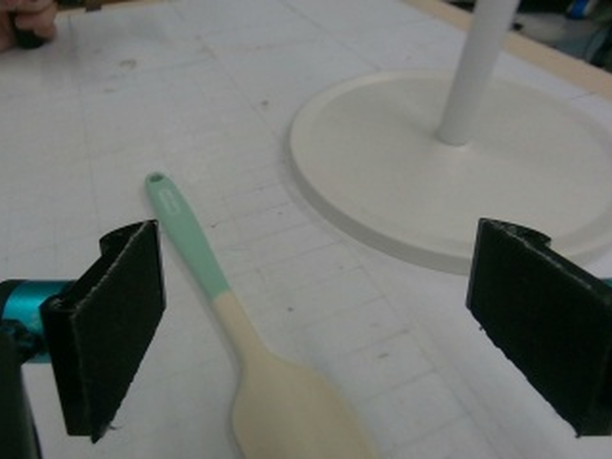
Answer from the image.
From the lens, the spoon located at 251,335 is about 0.174 meters away.
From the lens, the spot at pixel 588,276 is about 0.078 meters away.
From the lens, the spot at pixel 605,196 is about 0.228 meters away.
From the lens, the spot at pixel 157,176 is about 0.245 meters away.
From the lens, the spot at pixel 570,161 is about 0.250 meters away.
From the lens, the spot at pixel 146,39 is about 0.416 meters away.
